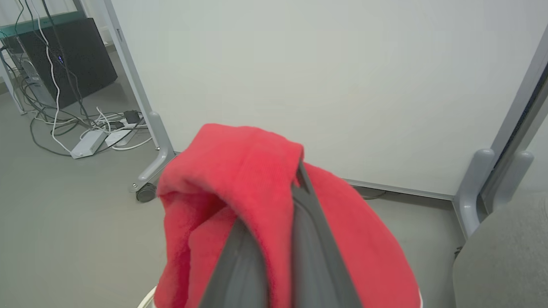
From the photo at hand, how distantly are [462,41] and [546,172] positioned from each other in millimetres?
392

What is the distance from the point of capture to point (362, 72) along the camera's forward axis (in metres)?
0.514

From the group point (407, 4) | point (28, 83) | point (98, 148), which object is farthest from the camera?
point (28, 83)

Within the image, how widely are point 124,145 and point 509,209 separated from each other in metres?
1.310

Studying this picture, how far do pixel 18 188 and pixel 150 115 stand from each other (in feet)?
2.100

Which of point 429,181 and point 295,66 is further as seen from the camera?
point 429,181

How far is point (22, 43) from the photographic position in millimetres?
1166

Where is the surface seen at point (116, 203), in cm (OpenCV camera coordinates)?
(-53.0, 16.5, 82.6)

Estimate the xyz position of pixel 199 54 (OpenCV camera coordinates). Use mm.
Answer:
(-197, -261, 625)

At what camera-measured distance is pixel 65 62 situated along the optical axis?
1.401m

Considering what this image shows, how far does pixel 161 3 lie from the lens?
572mm

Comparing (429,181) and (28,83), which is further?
(28,83)

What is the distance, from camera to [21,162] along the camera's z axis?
3.520ft

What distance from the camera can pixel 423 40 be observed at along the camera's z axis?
0.439m

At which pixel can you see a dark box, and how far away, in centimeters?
(65, 61), 139.8 centimeters

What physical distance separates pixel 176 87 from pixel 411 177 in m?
0.713

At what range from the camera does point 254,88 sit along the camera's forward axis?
632 mm

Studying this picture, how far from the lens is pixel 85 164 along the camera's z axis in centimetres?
102.5
